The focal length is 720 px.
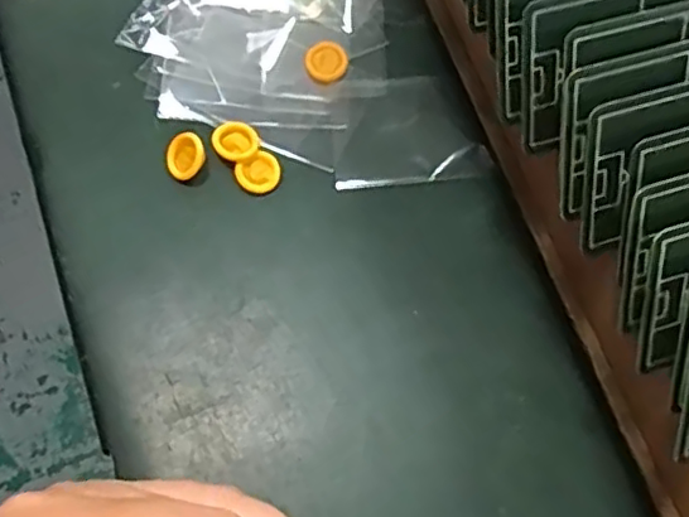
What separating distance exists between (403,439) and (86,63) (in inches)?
9.07

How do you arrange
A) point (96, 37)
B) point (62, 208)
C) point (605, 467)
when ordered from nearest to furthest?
point (605, 467) < point (62, 208) < point (96, 37)

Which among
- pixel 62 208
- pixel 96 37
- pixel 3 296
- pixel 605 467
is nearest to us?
pixel 605 467

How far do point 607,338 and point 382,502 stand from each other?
106mm

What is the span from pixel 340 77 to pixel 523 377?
0.539 feet

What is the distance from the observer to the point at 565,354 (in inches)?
11.69

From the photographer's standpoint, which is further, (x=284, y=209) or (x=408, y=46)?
(x=408, y=46)

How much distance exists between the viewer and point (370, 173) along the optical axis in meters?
0.330

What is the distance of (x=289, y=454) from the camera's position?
0.913 feet

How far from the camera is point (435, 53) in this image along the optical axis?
1.170ft

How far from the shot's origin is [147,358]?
0.294 metres

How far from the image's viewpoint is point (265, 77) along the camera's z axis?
0.348 m

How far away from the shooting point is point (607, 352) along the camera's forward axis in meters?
0.276

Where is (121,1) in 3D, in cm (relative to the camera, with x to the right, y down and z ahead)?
(-11.1, -12.9, 36.2)

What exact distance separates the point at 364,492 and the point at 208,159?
15.8cm

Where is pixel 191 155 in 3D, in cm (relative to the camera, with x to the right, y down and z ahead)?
(-6.8, -4.6, 32.2)

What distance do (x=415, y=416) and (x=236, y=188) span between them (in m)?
0.127

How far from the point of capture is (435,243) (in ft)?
1.036

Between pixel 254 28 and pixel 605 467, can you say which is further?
pixel 254 28

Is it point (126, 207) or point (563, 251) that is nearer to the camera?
point (563, 251)

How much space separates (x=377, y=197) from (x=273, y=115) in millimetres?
66

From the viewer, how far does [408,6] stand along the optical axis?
1.182 ft

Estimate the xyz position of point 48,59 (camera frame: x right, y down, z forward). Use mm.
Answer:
(-143, -96, 350)
